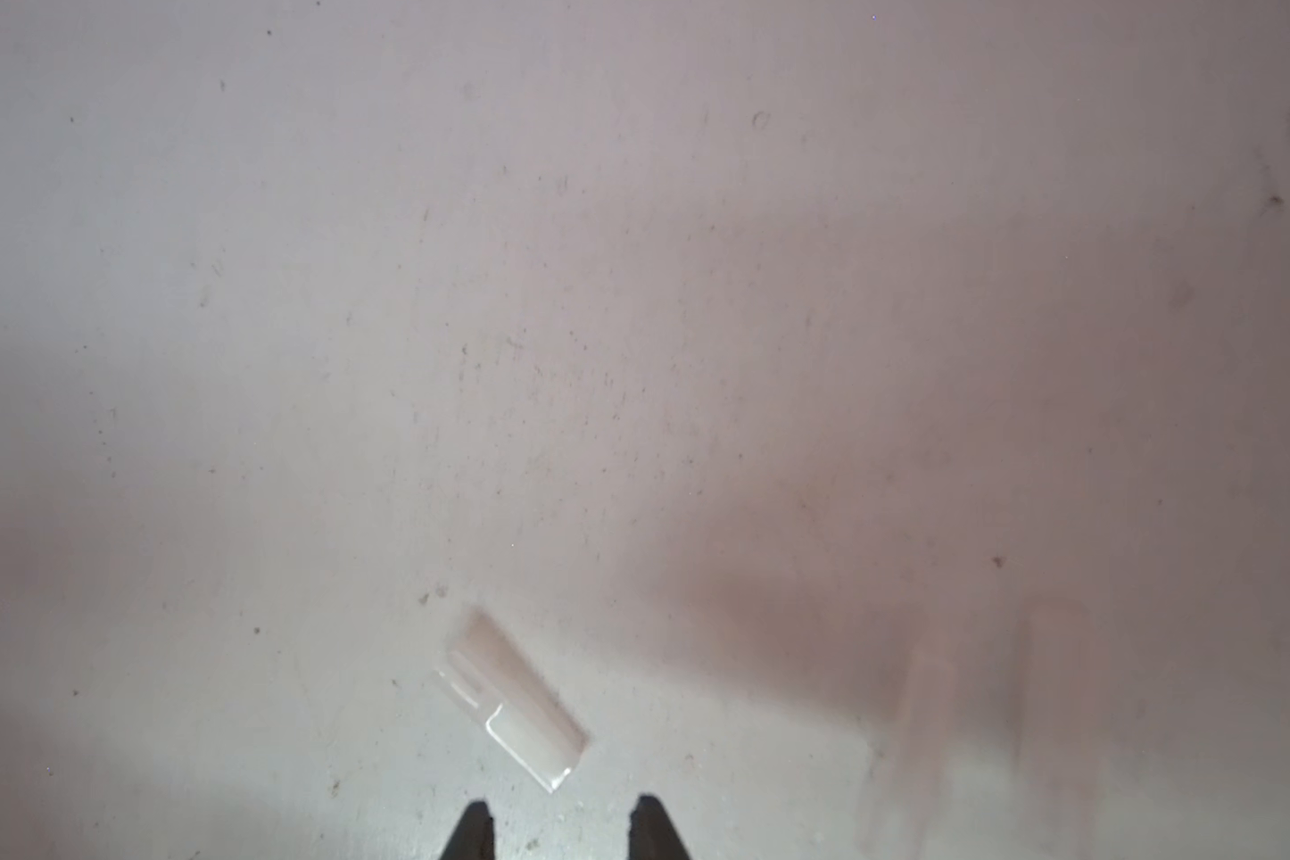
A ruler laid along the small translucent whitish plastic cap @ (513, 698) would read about 0.045 metres.
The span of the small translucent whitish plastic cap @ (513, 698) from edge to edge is 0.020 metres.
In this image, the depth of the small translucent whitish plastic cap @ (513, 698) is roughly 0.155 metres.
